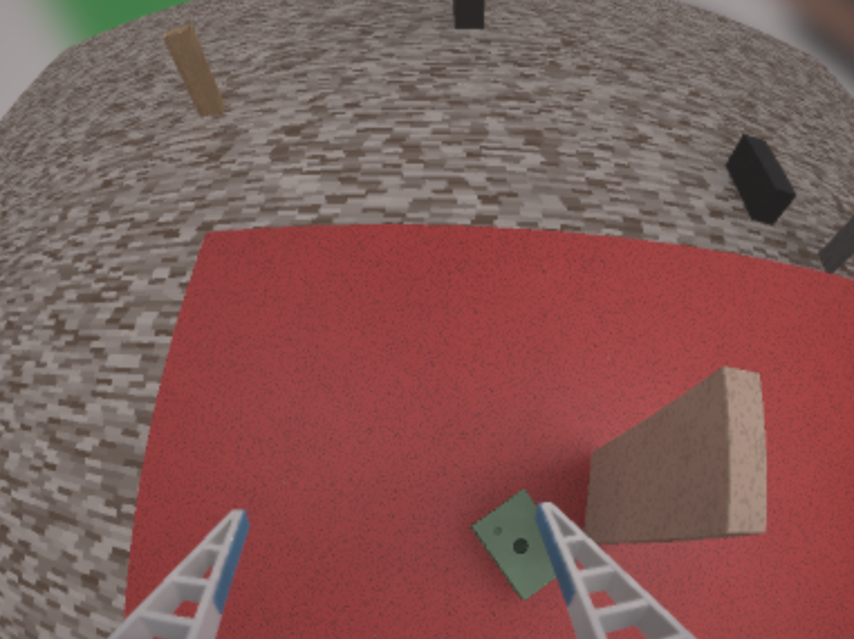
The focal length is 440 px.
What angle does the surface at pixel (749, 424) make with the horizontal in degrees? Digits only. 0
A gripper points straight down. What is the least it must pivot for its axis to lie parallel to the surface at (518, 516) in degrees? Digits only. 90
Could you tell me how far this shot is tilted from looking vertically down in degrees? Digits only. 28
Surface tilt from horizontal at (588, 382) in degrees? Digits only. 0
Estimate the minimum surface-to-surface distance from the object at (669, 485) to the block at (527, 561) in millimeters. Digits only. 19
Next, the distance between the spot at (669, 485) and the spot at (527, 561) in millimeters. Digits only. 137
